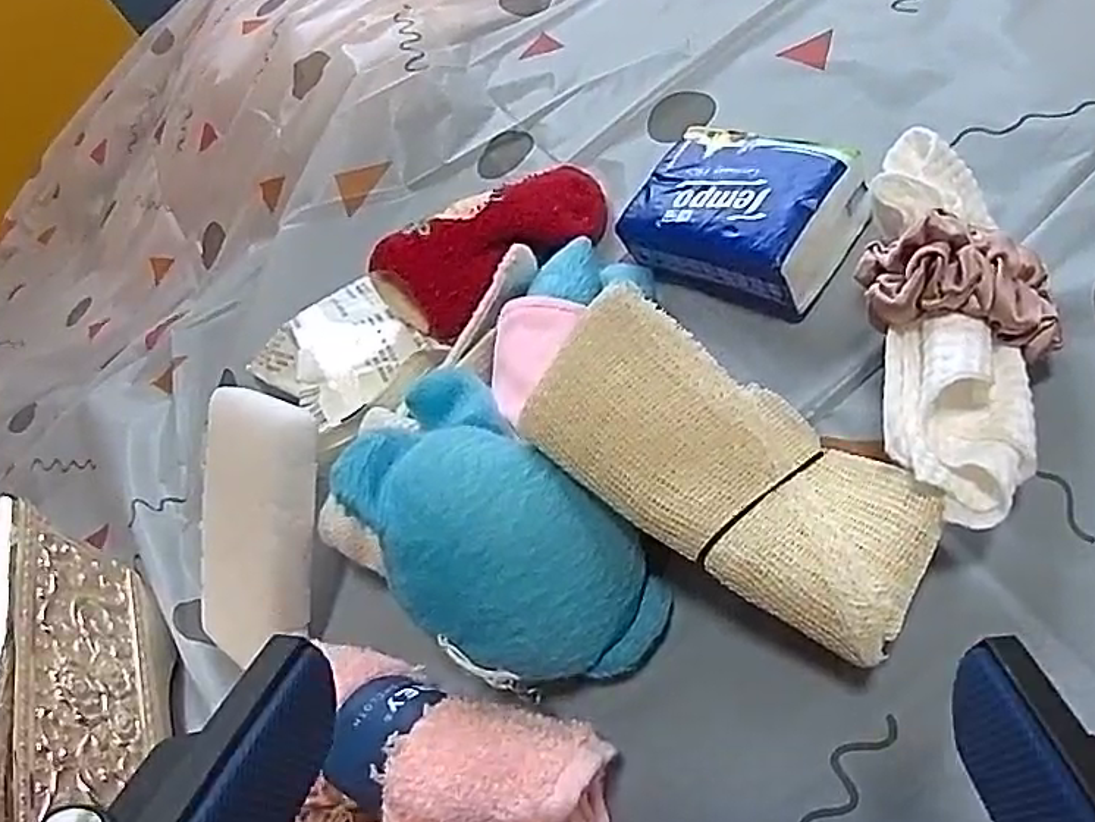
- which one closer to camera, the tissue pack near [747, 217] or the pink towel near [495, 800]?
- the pink towel
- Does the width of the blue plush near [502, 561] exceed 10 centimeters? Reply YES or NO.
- NO
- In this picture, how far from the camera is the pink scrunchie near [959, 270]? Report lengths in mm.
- 214 millimeters
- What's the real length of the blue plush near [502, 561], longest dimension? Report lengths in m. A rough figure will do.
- 0.09 meters
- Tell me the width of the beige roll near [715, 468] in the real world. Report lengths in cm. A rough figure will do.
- 4 centimeters
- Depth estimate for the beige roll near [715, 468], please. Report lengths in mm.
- 215 millimeters
